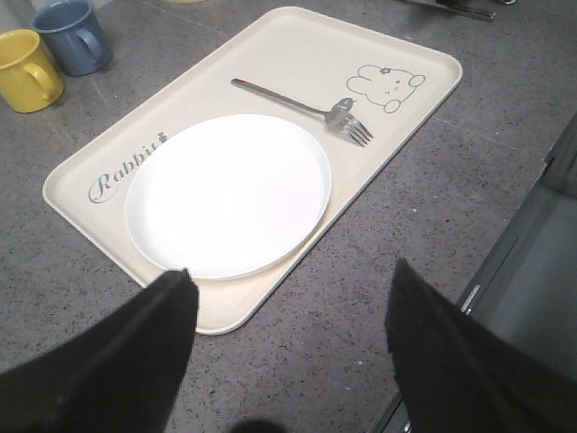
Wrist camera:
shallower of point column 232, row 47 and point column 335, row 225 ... point column 335, row 225
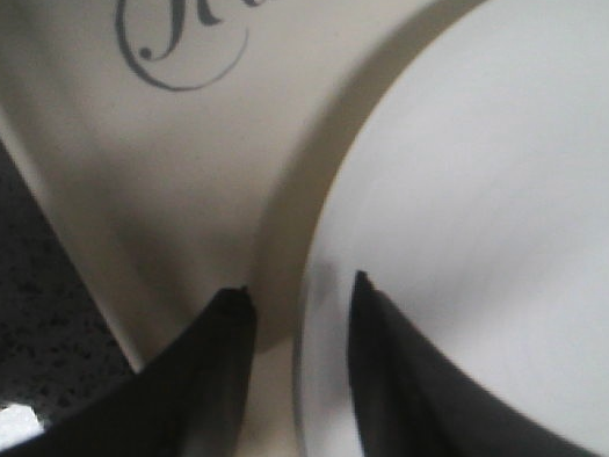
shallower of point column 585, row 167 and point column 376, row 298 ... point column 376, row 298
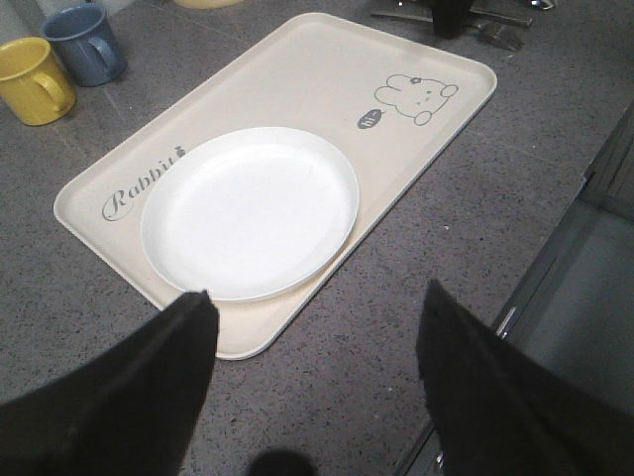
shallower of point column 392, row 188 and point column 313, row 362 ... point column 313, row 362
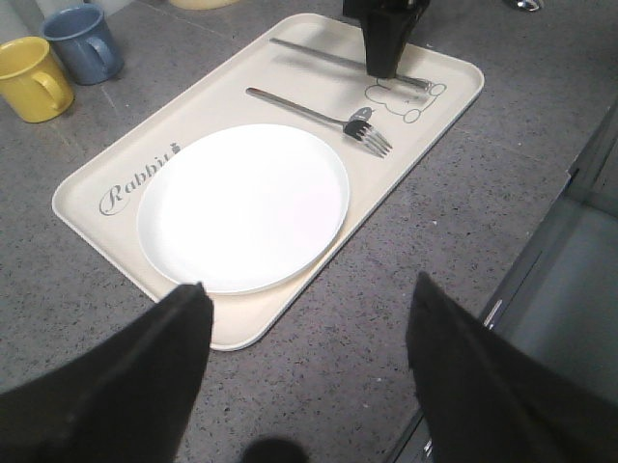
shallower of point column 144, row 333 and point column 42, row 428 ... point column 42, row 428
